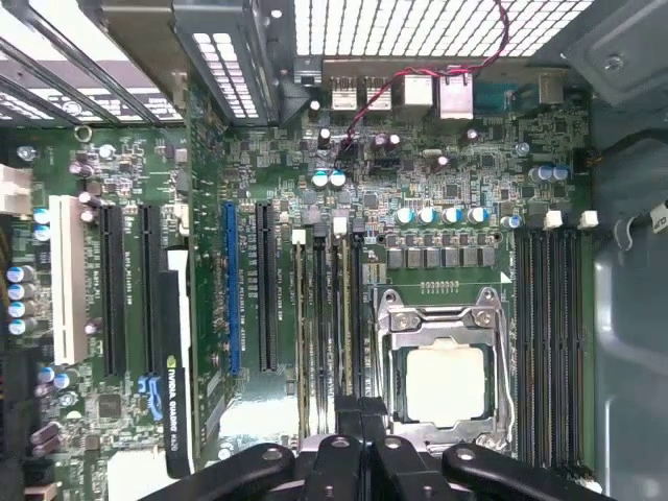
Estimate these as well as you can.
Query: How far does the camera sit from the point at (23, 243)?
Result: 9 inches from the camera.
Query: Report the depth value at the square processor socket.
Result: I'd estimate 9 inches.
